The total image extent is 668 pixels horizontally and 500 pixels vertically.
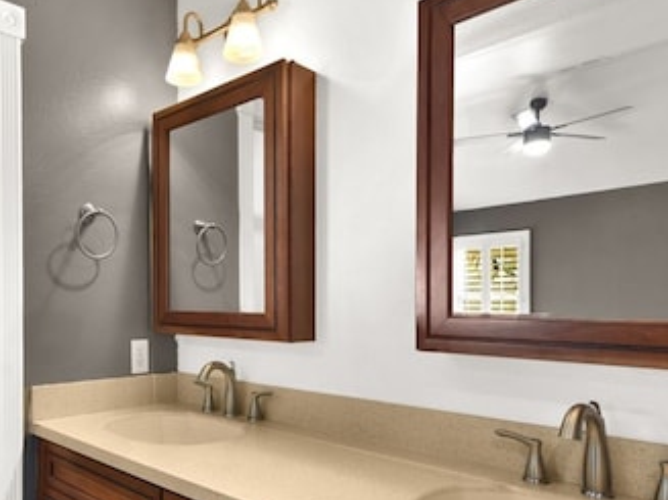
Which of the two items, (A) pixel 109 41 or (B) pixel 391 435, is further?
(A) pixel 109 41

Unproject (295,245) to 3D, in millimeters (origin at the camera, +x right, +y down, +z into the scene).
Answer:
(-125, -6, 1604)

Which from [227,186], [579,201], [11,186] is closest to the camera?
[579,201]

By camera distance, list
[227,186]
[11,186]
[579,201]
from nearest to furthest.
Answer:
[579,201] < [11,186] < [227,186]

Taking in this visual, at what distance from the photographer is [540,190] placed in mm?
1295

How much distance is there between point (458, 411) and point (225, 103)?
1.16 meters

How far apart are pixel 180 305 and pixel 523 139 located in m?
1.13

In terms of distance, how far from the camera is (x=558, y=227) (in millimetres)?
1273

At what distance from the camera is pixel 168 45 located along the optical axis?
2.09 meters

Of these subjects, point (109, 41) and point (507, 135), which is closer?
point (507, 135)

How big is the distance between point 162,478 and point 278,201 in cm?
85

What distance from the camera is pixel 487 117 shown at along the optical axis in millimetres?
1359

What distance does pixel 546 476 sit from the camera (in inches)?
47.5

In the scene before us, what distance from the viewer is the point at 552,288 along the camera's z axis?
1238 mm

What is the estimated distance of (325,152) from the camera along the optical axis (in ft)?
5.43

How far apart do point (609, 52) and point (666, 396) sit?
0.67m

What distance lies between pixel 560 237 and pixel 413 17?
2.23 feet

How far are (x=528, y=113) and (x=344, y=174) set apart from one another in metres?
0.48

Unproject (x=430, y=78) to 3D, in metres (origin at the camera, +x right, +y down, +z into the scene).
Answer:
(0.20, -0.39, 1.42)

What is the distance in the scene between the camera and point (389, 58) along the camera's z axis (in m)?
1.56

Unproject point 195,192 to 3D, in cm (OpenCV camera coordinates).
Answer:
(-49, -19, 185)

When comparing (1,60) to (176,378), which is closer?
(1,60)

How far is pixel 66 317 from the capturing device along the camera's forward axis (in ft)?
5.33
